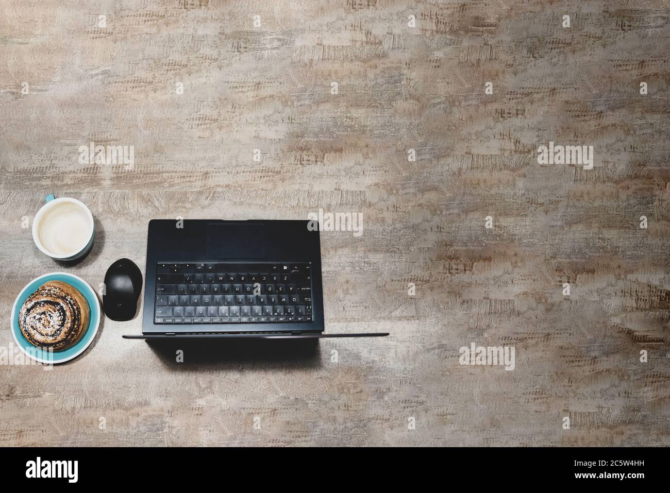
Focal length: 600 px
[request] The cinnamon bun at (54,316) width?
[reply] 11.6 centimetres
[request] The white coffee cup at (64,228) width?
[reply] 10.9 centimetres
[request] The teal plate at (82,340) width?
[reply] 15.8 centimetres
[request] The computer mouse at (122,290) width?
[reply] 6.0 centimetres
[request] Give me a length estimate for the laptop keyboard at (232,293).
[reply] 25.5 centimetres
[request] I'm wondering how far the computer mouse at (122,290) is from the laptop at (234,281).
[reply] 18.3 centimetres
